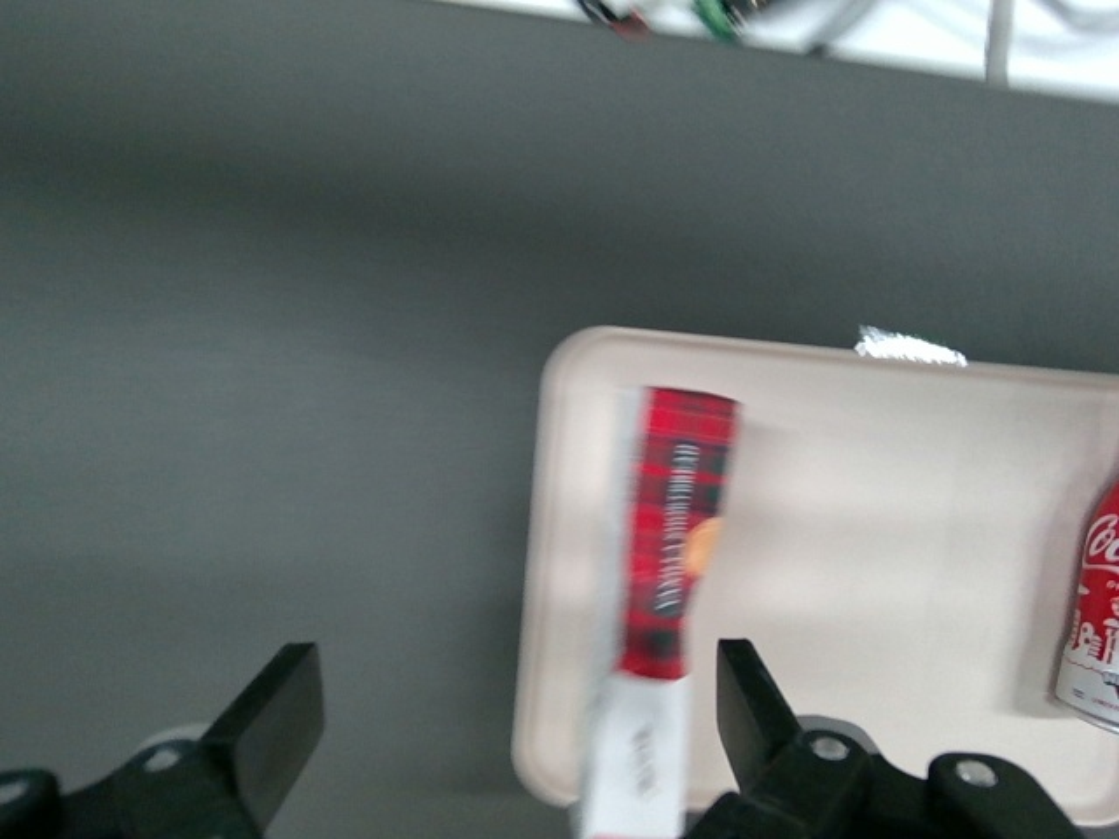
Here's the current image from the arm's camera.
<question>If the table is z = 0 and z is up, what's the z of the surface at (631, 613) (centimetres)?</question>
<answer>9.8 cm</answer>
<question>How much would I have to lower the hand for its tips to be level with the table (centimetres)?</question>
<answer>20.8 cm</answer>
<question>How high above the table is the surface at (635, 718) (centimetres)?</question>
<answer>9.5 cm</answer>
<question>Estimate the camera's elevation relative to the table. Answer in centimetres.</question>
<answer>37.0 cm</answer>
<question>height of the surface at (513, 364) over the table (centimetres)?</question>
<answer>0.0 cm</answer>
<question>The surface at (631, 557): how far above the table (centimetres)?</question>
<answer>10.0 cm</answer>
